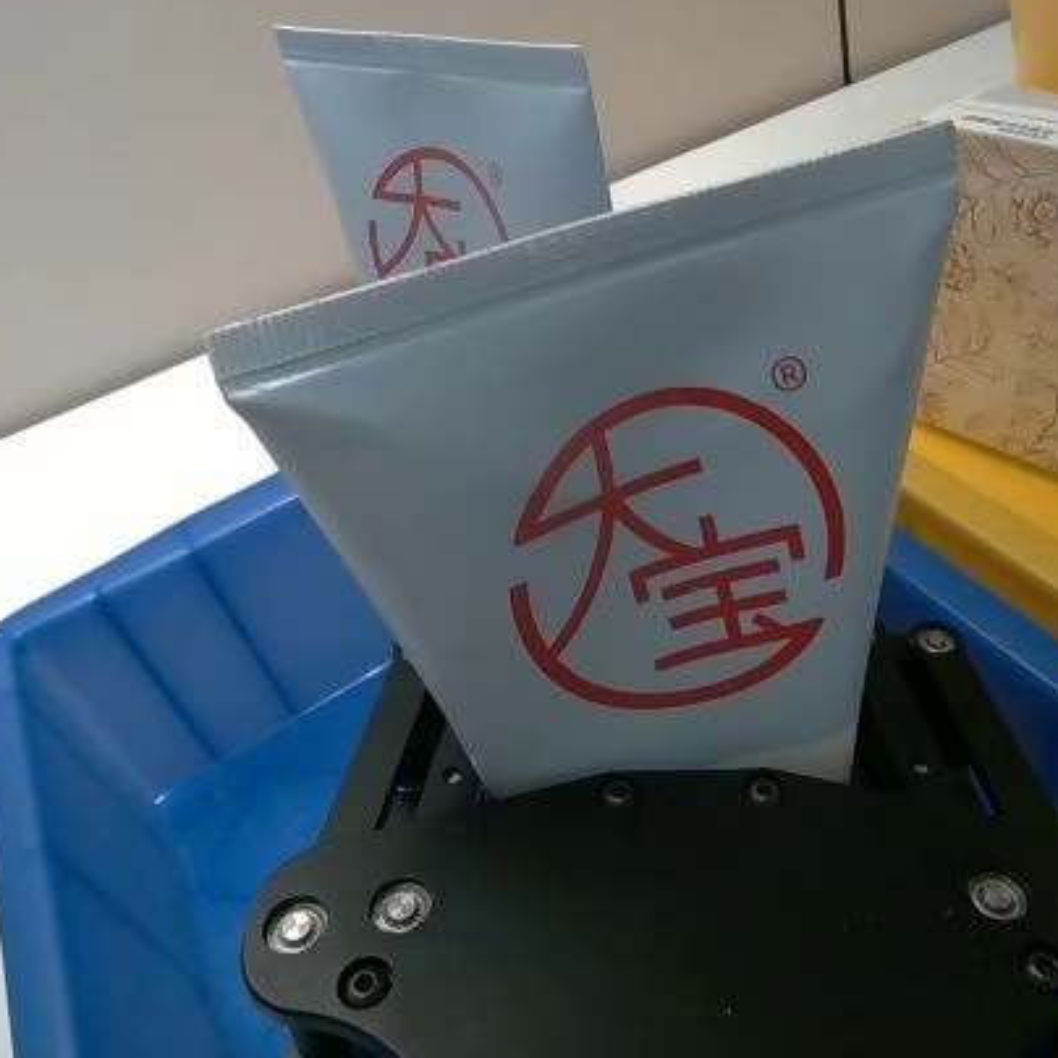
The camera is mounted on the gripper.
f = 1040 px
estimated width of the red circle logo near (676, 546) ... 1.3 inches.
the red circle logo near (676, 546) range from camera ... 4.1 inches.
